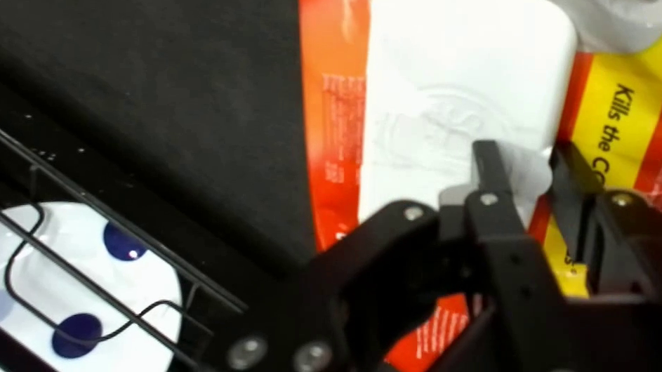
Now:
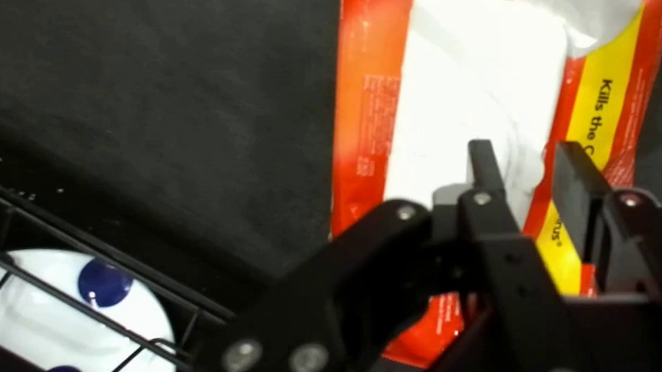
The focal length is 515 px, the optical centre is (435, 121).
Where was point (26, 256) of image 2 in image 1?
[56, 208]
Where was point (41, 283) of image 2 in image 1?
[43, 250]
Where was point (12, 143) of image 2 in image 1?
[53, 95]
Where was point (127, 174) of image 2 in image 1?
[147, 135]
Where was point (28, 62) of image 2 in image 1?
[52, 20]
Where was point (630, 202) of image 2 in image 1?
on the gripper
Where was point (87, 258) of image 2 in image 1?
[108, 216]
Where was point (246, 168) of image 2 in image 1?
[250, 143]
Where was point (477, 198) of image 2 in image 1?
on the gripper
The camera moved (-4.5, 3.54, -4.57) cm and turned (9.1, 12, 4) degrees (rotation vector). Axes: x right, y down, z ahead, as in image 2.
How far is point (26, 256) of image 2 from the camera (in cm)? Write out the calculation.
In image 1: (56, 208)
Lens distortion: small
Corrected for the turn = (56, 208) rotated by (-9.1, -12, -4) degrees = (-159, 363)
Parallax in x = -159 - 26 = -185 px
Pixels from centre = -159 - 435 = -594 px
Depth = (focal length * move right - pixels from centre * move ahead) / parallax = (515 * (-4.5) - (-594) * (-4.57)) / (-185) = (-2317.5 - 2714.58) / (-185) = -5032.08 / (-185) = 27.2 cm
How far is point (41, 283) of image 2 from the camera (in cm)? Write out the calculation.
In image 1: (43, 250)
Lens distortion: small
Corrected for the turn = (43, 250) rotated by (-9.1, -12, -4) degrees = (-185, 424)
Parallax in x = -185 - 41 = -226 px
Pixels from centre = -185 - 435 = -620 px
Depth = (focal length * move right - pixels from centre * move ahead) / parallax = (515 * (-4.5) - (-620) * (-4.57)) / (-226) = (-2317.5 - 2833.4) / (-226) = -5150.9 / (-226) = 22.8 cm
